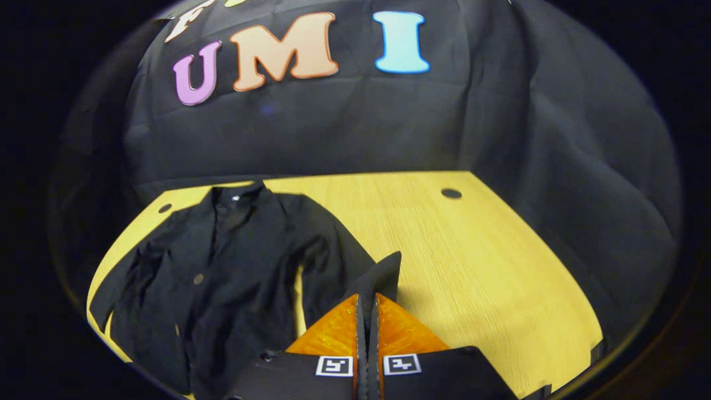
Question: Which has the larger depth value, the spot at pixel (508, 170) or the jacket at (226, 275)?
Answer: the spot at pixel (508, 170)

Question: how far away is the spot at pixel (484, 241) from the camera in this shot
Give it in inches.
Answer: 12.8 inches

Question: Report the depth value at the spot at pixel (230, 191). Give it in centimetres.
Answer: 50.9 centimetres

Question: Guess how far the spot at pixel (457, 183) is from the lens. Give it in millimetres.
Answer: 541 millimetres

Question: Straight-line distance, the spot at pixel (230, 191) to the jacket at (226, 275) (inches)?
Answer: 12.7 inches

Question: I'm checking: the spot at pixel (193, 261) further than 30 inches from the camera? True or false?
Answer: false

